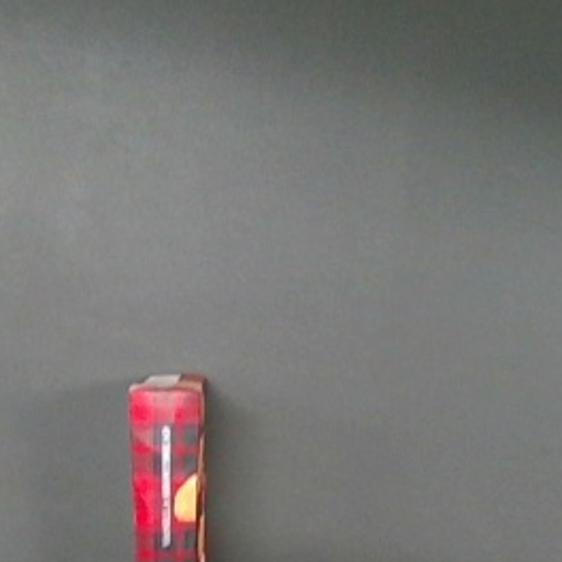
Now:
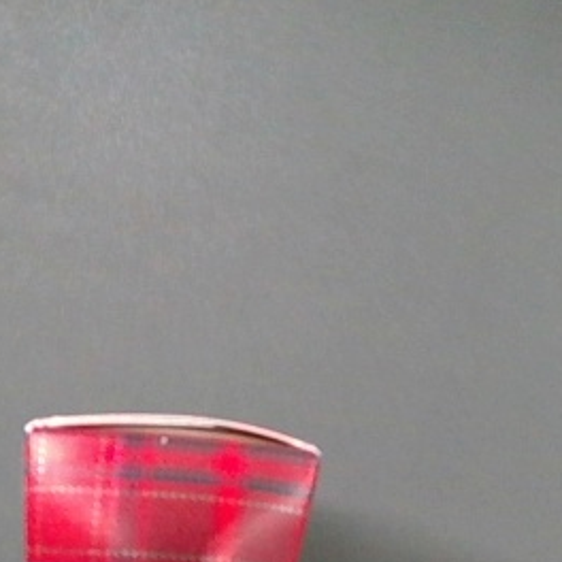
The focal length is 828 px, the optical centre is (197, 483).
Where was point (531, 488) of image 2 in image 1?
[432, 474]
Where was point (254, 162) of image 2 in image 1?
[242, 291]
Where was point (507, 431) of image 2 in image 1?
[414, 439]
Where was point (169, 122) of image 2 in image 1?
[188, 271]
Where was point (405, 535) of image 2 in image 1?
[356, 510]
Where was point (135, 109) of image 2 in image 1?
[167, 266]
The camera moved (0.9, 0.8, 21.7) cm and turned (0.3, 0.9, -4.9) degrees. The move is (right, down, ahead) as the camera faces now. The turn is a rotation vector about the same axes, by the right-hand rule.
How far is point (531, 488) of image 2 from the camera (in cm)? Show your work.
Match in image 1: (432, 474)
Lens distortion: small
With the camera's turn undone = (432, 474) rotated by (-0.3, -0.9, 4.9) degrees = (418, 498)
Shift in x = 418 - 531 = -113 px
Pixels from centre = 418 - 197 = 221 px
Depth = (focal length · move right - pixels from centre · move ahead) / shift = (828 · 0.9 - 221 · 21.7) / (-113) = (745.2 - 4795.7) / (-113) = -4050.5 / (-113) = 35.8 cm
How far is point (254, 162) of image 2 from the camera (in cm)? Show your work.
Match in image 1: (242, 291)
Lens distortion: small
With the camera's turn undone = (242, 291) rotated by (-0.3, -0.9, 4.9) degrees = (245, 300)
Shift in y = 300 - 162 = 138 px
Pixels from centre = 300 - 483 = -183 px
Depth = (focal length · move down - pixels from centre · move ahead) / shift = (828 · 0.8 - (-183) · 21.7) / 138 = (662.4 - (-3971.1)) / 138 = 4633.5 / 138 = 33.6 cm
